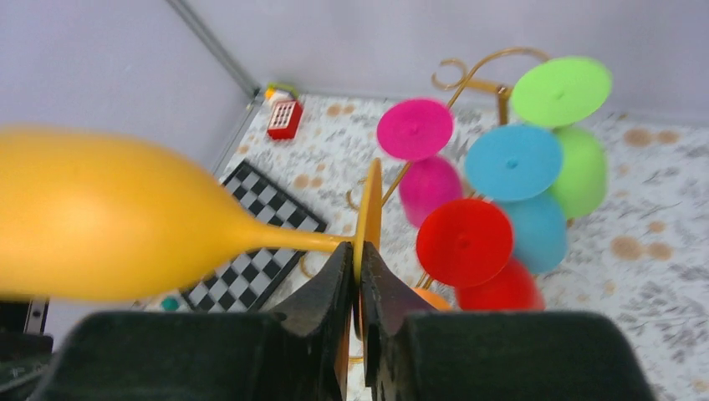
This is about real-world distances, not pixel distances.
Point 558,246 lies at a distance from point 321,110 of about 0.670 meters.
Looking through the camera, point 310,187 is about 0.802 meters away.
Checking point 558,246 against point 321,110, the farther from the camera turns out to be point 321,110.
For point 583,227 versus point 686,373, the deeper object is point 583,227.
